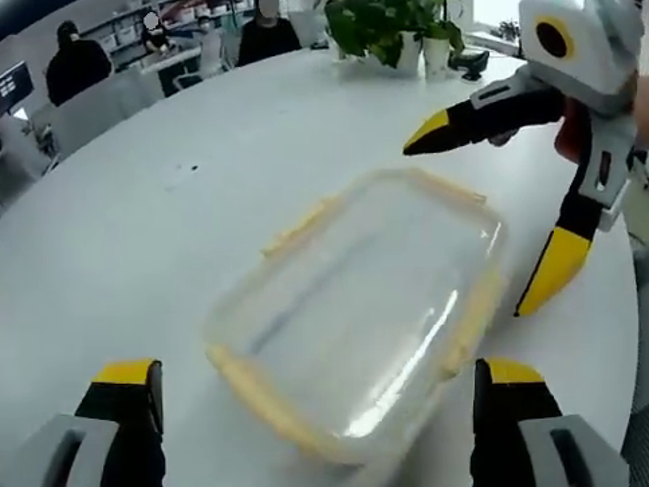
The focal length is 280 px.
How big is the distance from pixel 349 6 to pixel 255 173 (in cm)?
49.6

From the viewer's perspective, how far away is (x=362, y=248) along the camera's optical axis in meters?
0.247

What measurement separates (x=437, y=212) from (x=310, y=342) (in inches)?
6.97

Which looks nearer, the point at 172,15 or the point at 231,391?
the point at 231,391

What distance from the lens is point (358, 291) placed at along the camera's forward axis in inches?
8.56

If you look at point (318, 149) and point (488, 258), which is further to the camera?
point (318, 149)

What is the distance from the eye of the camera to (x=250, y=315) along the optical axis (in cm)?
20.9

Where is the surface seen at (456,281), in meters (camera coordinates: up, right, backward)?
(-0.032, 0.108, -0.214)

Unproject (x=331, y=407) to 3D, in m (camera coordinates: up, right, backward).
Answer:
(-0.103, 0.004, -0.159)

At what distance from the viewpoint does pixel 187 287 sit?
23.0 centimetres

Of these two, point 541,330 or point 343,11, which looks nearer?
point 541,330

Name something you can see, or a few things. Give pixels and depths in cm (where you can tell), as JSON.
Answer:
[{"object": "clear plastic container", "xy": [368, 309]}, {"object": "white round table", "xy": [138, 242], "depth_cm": 27.8}]

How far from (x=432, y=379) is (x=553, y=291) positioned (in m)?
0.098

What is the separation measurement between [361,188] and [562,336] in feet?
0.824

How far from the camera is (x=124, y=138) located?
21.67 inches

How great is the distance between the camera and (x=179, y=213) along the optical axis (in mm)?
304

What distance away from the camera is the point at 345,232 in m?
0.261

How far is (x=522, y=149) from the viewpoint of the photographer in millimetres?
356
